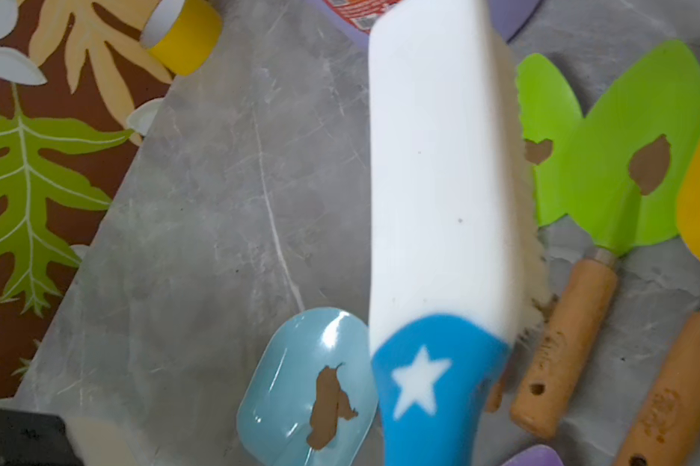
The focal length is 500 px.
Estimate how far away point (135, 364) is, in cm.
45.5
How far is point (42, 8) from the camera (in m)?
0.564
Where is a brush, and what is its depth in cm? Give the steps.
Location: (459, 269)
Opposite edges: (369, 329), (521, 333)
Span in the image = sqrt((521 - 369)^2 + (333 - 329)^2) = 152 px
Physical span: about 3.0 cm
Distance from the camera = focal length * physical span / span in the image = 500 * 3.0 / 152 = 9.9 cm
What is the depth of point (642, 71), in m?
0.266
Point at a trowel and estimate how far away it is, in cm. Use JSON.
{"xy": [309, 403], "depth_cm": 26.2}
